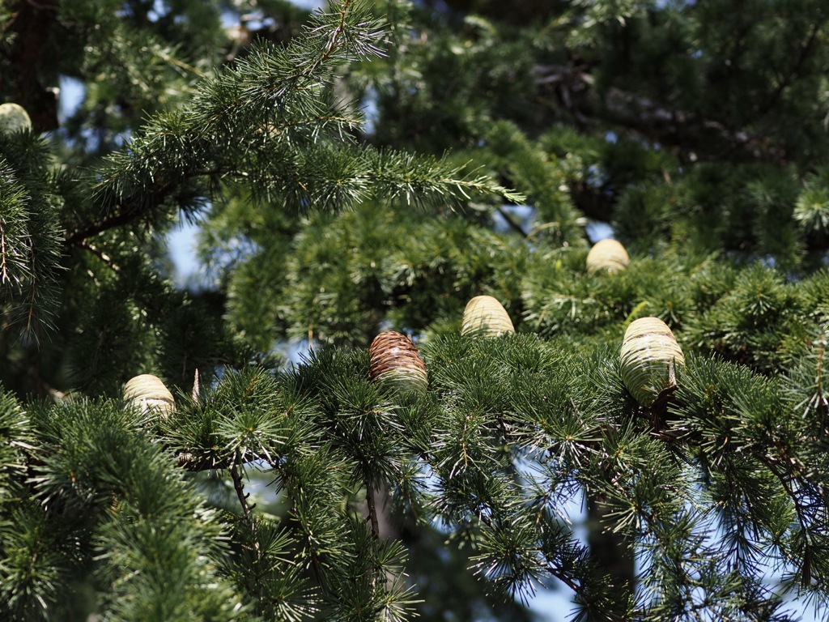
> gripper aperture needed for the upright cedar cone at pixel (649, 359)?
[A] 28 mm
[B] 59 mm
B
